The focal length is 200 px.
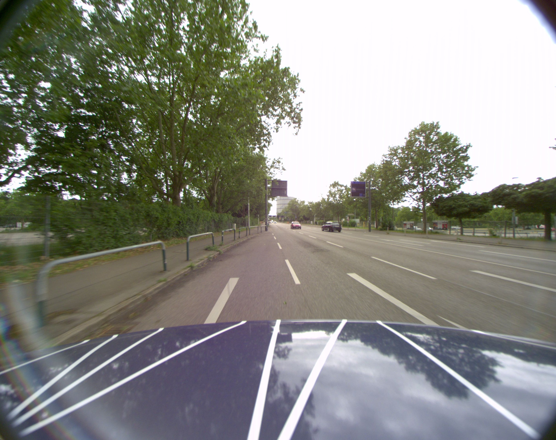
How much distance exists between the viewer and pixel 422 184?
24.8 m

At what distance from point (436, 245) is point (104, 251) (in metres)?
17.5

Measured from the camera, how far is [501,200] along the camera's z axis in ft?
50.3

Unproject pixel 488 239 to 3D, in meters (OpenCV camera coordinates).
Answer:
(16.54, 1.40, 15.44)

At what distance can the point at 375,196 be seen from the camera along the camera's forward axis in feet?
114

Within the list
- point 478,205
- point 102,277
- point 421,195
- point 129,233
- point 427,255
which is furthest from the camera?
point 421,195

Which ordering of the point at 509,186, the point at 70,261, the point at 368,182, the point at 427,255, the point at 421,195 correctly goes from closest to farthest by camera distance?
the point at 70,261
the point at 427,255
the point at 509,186
the point at 421,195
the point at 368,182

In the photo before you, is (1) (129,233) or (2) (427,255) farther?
(1) (129,233)

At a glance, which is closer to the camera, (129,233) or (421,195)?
(129,233)

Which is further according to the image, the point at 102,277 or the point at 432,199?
the point at 432,199

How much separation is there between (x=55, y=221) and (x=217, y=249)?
5614 mm

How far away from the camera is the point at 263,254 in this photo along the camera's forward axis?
991 cm

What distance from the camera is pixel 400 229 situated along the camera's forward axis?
30462 mm

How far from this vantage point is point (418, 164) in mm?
22139

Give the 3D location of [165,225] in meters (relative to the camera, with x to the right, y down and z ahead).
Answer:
(-6.88, 0.22, 11.81)

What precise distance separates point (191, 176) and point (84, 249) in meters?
7.42

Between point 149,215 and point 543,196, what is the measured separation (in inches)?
964

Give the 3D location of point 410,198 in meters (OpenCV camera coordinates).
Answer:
(18.27, -3.29, 27.18)

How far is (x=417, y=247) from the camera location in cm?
1123

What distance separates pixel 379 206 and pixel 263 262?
3396 centimetres

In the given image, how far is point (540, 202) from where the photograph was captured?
13.3 m

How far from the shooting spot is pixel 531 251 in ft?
35.6

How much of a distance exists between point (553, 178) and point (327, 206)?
39952 millimetres
